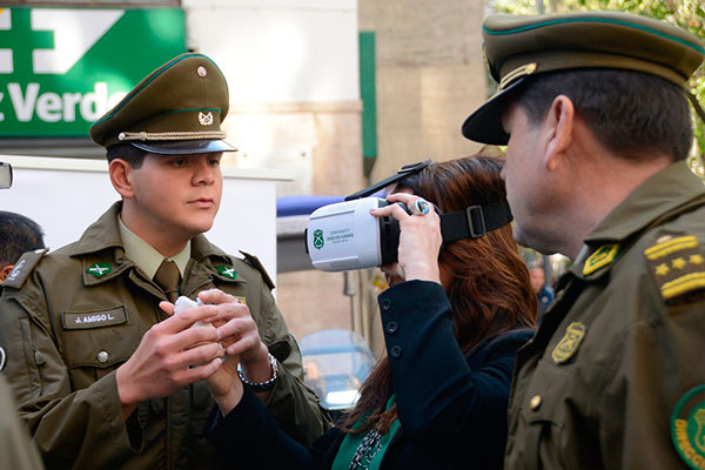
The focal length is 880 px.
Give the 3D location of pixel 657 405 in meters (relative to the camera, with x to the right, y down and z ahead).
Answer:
(0.44, 0.25, 1.27)

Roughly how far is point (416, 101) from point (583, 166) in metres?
10.9

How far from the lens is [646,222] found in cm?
142

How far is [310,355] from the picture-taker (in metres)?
5.29

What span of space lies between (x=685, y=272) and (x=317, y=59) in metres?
7.65

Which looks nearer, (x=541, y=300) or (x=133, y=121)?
(x=133, y=121)

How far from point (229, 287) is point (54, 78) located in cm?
621

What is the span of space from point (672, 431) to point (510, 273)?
3.23ft

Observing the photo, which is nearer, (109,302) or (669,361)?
(669,361)

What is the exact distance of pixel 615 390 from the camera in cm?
131

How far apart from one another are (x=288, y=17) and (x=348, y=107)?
1.07m

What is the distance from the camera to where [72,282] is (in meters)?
2.34

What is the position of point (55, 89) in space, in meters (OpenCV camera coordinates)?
(-2.73, -1.34, 8.11)

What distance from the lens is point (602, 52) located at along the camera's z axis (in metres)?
1.57

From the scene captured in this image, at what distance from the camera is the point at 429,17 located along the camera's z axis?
1237cm

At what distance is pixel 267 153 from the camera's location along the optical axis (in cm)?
874

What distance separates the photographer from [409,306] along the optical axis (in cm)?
194

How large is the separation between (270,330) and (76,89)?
244 inches

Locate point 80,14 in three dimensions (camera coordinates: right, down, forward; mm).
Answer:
(-2564, -2077, 8297)

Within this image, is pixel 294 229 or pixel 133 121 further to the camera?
pixel 294 229

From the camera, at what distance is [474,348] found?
6.97ft

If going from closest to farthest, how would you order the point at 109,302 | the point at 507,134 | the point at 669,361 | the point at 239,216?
the point at 669,361
the point at 507,134
the point at 109,302
the point at 239,216

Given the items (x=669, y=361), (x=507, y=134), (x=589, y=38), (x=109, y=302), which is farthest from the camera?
(x=109, y=302)
